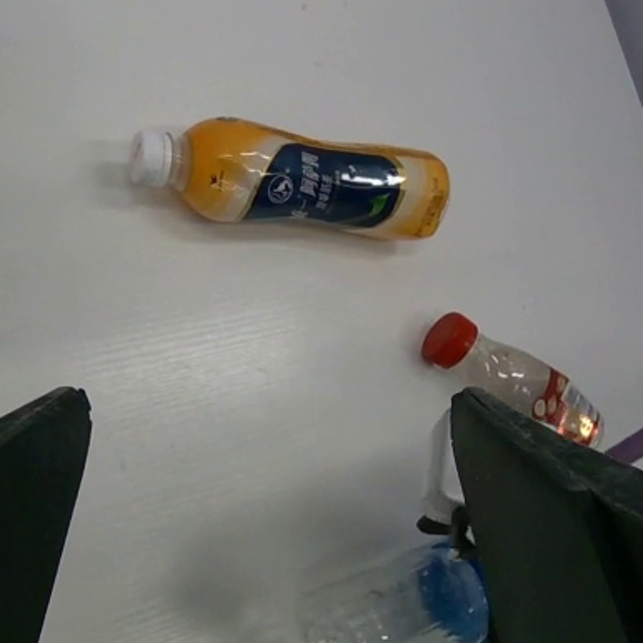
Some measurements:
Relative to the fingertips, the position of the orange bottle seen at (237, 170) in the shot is higher.
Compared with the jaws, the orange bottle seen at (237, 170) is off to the left.
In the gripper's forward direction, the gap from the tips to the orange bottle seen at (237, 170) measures 22.4cm.
